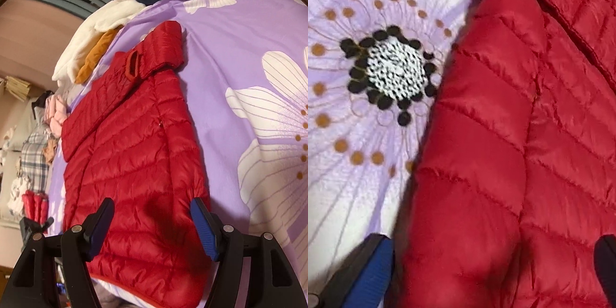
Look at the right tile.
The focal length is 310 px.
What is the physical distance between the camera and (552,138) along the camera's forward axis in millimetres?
211

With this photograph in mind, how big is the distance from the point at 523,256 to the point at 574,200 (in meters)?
0.067

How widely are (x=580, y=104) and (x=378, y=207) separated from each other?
0.191 m

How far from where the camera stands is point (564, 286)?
169mm

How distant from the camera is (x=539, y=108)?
0.212m

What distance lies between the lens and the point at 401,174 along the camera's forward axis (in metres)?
0.148

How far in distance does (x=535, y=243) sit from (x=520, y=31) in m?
0.143

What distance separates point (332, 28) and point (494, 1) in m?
0.114

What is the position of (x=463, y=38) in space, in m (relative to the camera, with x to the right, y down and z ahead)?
(0.000, -0.075, 0.192)

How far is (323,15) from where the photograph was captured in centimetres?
14.0

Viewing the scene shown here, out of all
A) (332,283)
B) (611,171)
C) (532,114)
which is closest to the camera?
(332,283)

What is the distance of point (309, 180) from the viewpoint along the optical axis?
117 mm

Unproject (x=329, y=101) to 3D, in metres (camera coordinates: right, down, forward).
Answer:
(-0.060, -0.023, 0.131)

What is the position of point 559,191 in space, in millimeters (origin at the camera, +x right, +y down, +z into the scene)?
(64, 25, 198)

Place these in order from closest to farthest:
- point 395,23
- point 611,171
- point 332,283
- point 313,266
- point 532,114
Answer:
point 332,283, point 313,266, point 395,23, point 532,114, point 611,171

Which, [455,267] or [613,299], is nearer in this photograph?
[613,299]

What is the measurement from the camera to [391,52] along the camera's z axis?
0.159m

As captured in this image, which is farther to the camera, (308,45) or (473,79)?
(473,79)

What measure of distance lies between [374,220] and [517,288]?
3.23 inches

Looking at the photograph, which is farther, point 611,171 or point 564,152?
point 611,171

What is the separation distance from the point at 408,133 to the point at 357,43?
0.180 feet

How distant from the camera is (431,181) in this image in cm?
14.7

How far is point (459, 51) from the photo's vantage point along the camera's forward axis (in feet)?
0.606
